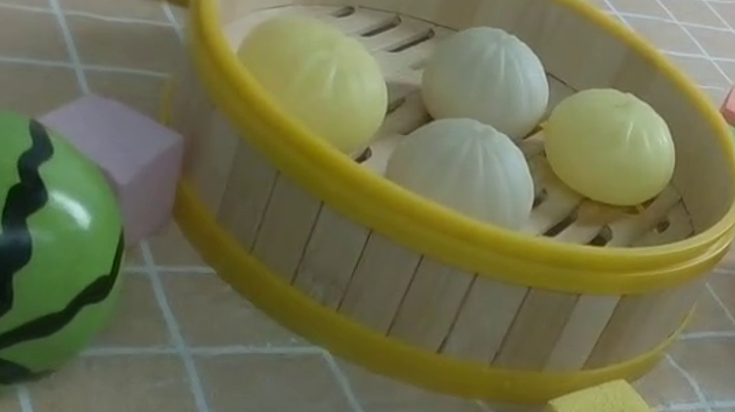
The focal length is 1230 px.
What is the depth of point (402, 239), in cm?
38.3
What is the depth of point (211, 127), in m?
0.41
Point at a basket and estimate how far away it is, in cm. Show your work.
Location: (488, 313)
Endpoints: (189, 58), (703, 281)
Size in pixels = sqrt((703 - 189)^2 + (281 - 58)^2) = 560 px
True size ≈ 19.1 cm
Distance = focal length * true size / size in pixels = 1230 * 19.1 / 560 = 42.0 cm
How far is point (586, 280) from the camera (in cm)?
39.8
